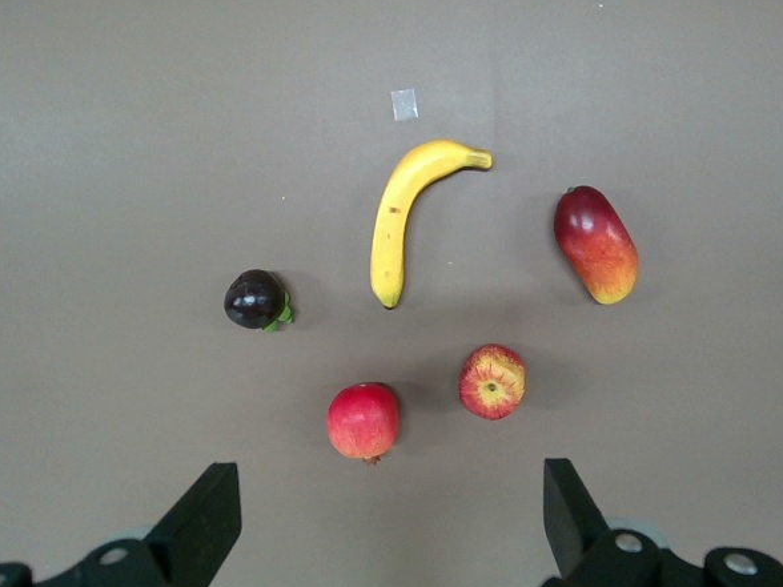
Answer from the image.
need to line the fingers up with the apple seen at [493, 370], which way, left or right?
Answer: right
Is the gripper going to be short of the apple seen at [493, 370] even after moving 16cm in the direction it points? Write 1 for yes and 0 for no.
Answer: 1
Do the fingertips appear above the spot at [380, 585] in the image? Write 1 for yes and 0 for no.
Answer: 1
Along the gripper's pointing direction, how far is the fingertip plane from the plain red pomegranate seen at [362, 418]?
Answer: 35.2cm
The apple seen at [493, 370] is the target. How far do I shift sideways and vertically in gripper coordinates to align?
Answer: right 7.4cm; down 5.9cm
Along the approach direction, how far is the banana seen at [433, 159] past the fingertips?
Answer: 35.6cm
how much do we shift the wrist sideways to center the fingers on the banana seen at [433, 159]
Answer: right 1.5cm
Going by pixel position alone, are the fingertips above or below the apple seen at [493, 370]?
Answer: below
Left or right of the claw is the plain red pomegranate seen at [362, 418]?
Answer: left
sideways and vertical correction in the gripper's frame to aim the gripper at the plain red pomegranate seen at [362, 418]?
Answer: left 5.6cm; down 11.3cm
